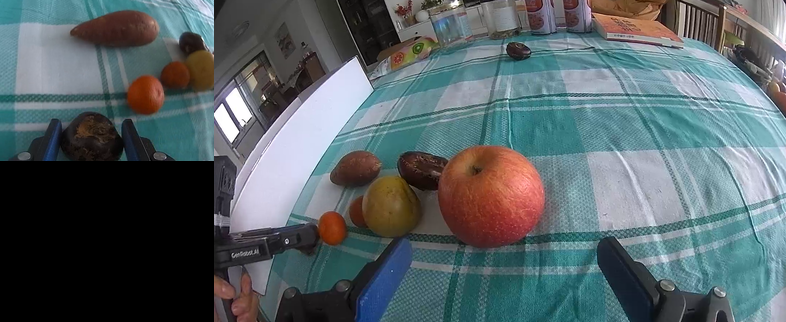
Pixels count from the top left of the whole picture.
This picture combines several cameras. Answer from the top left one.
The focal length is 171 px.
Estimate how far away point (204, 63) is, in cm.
15.5
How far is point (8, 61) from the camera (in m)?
0.136
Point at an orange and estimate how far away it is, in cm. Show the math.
Position in the image: (145, 94)
Edge pixels: (145, 74), (145, 114)
Span in the image = 114 - 74 = 40 px
True span ≈ 3.4 cm
Distance = focal length × true span / span in the image = 171 × 3.4 / 40 = 14.5 cm
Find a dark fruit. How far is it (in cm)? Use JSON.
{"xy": [91, 143], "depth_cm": 9.6}
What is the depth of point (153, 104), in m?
0.135
